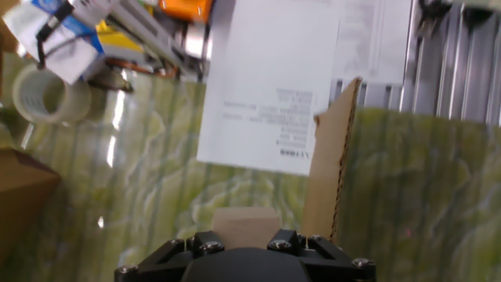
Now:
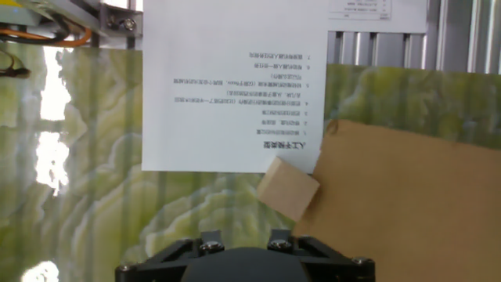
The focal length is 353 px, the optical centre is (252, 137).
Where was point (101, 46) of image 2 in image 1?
[181, 78]
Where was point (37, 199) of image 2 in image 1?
[125, 172]
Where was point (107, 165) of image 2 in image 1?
[174, 154]
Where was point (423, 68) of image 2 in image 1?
[400, 110]
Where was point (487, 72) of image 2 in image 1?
[449, 117]
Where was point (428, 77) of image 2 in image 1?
[403, 116]
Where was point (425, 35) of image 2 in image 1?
[402, 88]
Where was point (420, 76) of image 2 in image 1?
[397, 115]
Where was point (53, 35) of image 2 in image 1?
[153, 69]
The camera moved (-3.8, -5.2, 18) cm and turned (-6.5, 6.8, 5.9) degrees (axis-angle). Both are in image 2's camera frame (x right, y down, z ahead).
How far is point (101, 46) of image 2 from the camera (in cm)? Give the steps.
Match in image 1: (181, 78)
Lens distortion: small
Corrected for the turn = (181, 78) rotated by (6.5, -6.8, -5.9) degrees = (125, 44)
Disparity in x = 125 − 101 = 24 px
Pixels from centre = 125 − 252 = -127 px
Depth = (focal length × move right − pixels from centre × move ahead) / disparity = (353 × (-3.8) − (-127) × 18) / 24 = (-1341.4 − (-2286)) / 24 = 944.6 / 24 = 39.4 cm
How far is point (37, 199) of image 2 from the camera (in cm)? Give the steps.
Match in image 1: (125, 172)
Lens distortion: small
Corrected for the turn = (125, 172) rotated by (6.5, -6.8, -5.9) degrees = (79, 148)
Disparity in y = 148 − 199 = -51 px
Pixels from centre = 148 − 137 = 11 px
Depth = (focal length × move down − pixels from centre × move ahead) / disparity = (353 × (-5.2) − 11 × 18) / (-51) = (-1835.6 − 198) / (-51) = -2033.6 / (-51) = 39.9 cm
